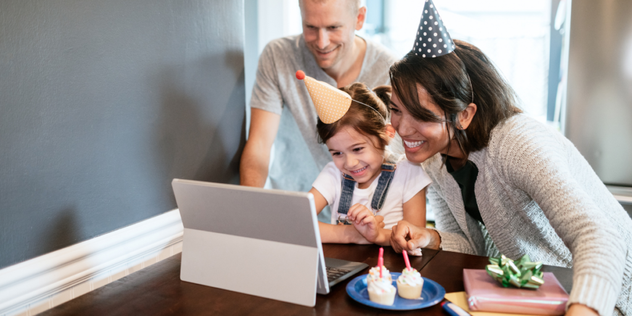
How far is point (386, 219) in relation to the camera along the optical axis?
150 centimetres

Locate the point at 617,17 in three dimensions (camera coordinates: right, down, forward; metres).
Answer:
(1.24, -0.58, 1.93)

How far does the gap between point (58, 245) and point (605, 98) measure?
6.87 feet

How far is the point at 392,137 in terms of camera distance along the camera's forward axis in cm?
156

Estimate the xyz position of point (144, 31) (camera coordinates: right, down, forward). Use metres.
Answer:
(-0.47, -0.34, 1.28)

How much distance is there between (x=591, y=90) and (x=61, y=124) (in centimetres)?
201

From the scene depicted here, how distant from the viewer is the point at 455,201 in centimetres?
148

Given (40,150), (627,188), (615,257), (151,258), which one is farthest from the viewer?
(627,188)

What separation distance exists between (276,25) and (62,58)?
5.93 ft

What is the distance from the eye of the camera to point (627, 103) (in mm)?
1972

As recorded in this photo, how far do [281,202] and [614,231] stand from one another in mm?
618

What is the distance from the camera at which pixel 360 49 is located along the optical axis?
6.45 ft

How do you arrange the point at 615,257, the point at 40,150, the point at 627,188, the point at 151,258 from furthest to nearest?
1. the point at 627,188
2. the point at 151,258
3. the point at 40,150
4. the point at 615,257

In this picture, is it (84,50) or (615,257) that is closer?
(615,257)

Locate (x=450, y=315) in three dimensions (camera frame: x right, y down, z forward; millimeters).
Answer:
(238, 279, 830)

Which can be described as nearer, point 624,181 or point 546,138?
point 546,138

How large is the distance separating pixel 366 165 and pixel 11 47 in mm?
967

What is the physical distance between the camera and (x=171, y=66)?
1.39 metres

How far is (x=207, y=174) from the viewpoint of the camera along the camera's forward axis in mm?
1587

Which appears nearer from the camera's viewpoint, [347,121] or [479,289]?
[479,289]

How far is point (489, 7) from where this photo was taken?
2922mm

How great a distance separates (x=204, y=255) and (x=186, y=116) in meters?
0.58

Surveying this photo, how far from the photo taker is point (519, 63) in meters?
2.86
